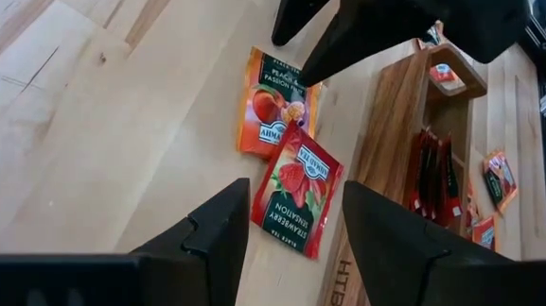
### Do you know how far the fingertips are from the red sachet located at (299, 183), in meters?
0.102 m

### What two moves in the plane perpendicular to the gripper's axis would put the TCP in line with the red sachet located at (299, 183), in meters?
right 0.006 m / down 0.043 m

